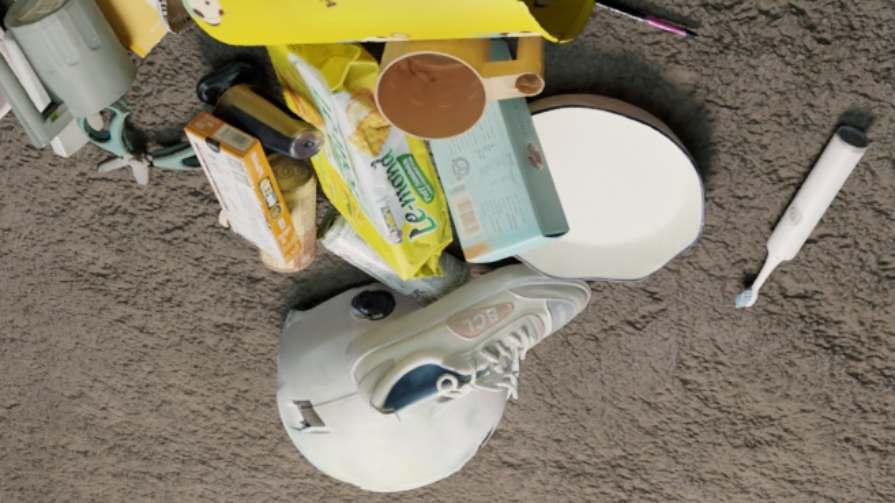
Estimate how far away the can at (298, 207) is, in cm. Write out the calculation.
Edges: (296, 160), (285, 273)
Physical size across the view ≈ 11.0 cm
Size in pixels = √((296 − 285)² + (273 − 160)²) = 114 px
Focal length ≈ 1250 px
Depth = focal length × physical size ÷ size in pixels = 1250 × 11.0 ÷ 114 = 120.6 cm
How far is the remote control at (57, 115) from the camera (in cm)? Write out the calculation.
Edges: (0, 49), (76, 152)
Physical size across the view ≈ 12.5 cm
Size in pixels = √((76 − 0)² + (152 − 49)²) = 128 px
Depth = focal length × physical size ÷ size in pixels = 1250 × 12.5 ÷ 128 = 122.1 cm
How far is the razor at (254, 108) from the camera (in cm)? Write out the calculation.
Edges: (219, 67), (308, 161)
Physical size across the view ≈ 11.3 cm
Size in pixels = √((308 − 219)² + (161 − 67)²) = 129 px
Depth = focal length × physical size ÷ size in pixels = 1250 × 11.3 ÷ 129 = 109.5 cm
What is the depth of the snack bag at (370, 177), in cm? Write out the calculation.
Edges: (319, 45), (422, 277)
Physical size across the view ≈ 21.7 cm
Size in pixels = √((422 − 319)² + (277 − 45)²) = 254 px
Depth = focal length × physical size ÷ size in pixels = 1250 × 21.7 ÷ 254 = 106.8 cm
